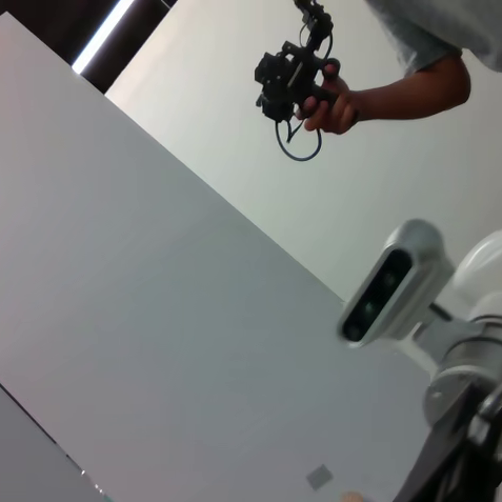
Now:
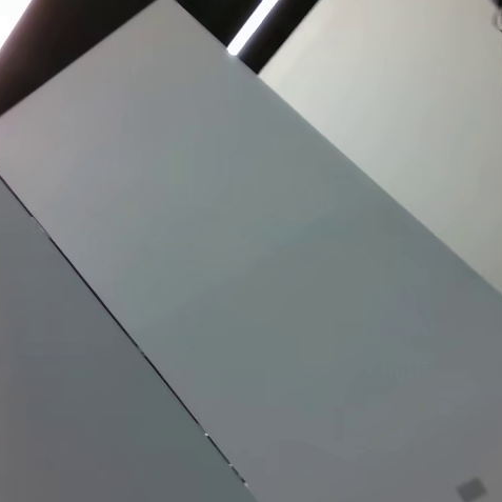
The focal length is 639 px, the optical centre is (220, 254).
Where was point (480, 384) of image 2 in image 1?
[321, 380]
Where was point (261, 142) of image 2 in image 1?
[110, 162]
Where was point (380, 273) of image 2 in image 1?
[229, 283]
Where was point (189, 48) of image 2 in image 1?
[32, 69]
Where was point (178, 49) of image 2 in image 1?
[19, 70]
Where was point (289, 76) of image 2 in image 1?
[141, 90]
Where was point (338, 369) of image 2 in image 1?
[194, 378]
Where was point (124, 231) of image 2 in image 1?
out of view
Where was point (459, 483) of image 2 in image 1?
[307, 473]
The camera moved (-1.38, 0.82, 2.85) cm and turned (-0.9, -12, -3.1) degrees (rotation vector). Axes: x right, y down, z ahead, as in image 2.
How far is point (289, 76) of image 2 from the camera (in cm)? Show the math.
Match in image 1: (141, 90)
Lens distortion: small
Corrected for the turn = (141, 90) rotated by (0.9, 12, 3.1) degrees = (285, 79)
Parallax in x = 285 - 289 = -4 px, too small to triangulate
Depth ≈ 281.9 cm
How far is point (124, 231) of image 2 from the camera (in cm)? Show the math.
Match in image 1: out of view, so can't triangulate
Depth ≈ 92.6 cm
